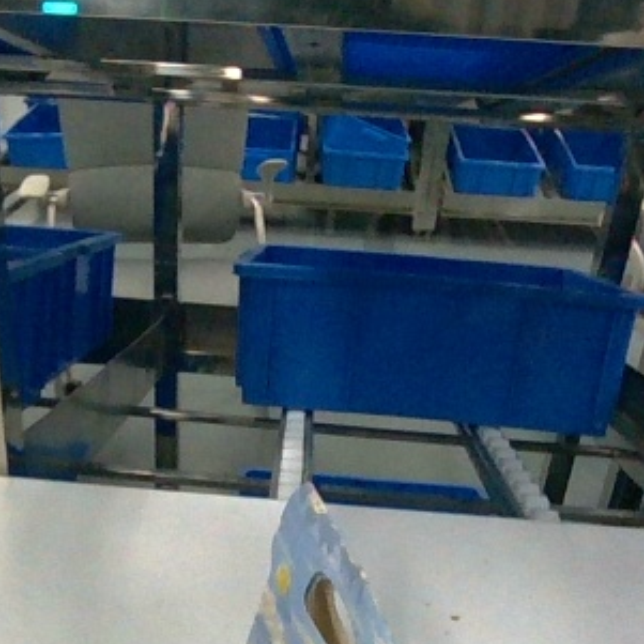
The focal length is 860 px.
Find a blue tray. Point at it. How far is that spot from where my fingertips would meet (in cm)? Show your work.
Where the fingertips would meet: pixel (321, 626), depth ≈ 10.1 cm
Blue tray: pixel (345, 330), depth ≈ 98.5 cm
Ahead = object depth - fingertip depth = 98.5 - 10.1 = 88.4 cm
Right of the fingertips ≈ 10.6 cm
Down from the fingertips ≈ -14.0 cm
Distance = sqrt(ahead^2 + right^2 + down^2) = sqrt(88.4^2 + 10.6^2 + (-14.0)^2) = 90.1 cm
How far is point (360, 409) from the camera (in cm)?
102.0
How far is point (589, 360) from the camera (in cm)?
97.5
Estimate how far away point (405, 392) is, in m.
1.008
